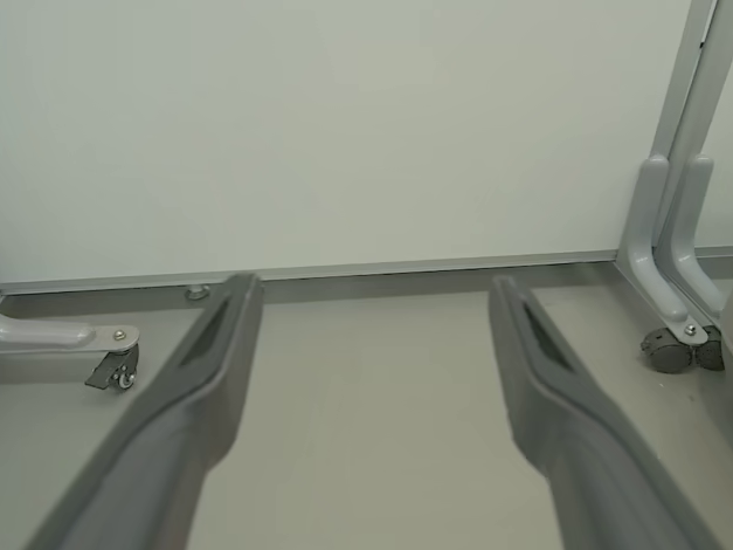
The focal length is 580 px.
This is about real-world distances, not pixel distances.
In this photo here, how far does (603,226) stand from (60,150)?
0.773 metres

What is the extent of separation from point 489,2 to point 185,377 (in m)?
0.704

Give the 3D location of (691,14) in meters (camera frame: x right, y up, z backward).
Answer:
(0.410, 0.328, -0.713)

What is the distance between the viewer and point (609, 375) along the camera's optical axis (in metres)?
0.788

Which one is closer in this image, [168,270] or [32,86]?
[32,86]

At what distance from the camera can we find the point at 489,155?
2.591 ft

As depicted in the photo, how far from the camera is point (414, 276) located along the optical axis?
0.974m

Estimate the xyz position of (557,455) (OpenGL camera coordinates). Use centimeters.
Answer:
(2.8, -2.6, -8.4)

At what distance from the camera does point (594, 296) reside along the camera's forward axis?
0.929 meters

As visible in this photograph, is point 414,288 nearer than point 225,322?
No

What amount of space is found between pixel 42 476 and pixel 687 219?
3.075 feet

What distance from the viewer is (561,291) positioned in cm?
94.0

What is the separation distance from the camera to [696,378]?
78.1 cm

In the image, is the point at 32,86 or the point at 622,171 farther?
the point at 622,171

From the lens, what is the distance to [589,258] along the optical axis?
35.67 inches

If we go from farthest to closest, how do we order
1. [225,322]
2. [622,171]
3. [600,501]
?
[622,171]
[225,322]
[600,501]

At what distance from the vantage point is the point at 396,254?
866 millimetres

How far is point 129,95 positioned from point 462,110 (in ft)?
1.376

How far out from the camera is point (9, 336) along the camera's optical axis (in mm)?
711

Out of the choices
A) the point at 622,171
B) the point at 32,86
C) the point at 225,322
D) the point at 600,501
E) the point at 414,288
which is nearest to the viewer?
the point at 600,501

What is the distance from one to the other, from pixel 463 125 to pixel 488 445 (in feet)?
1.339

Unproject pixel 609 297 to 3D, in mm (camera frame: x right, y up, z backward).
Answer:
(392, -37, -929)

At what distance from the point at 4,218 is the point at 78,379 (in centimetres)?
24.2
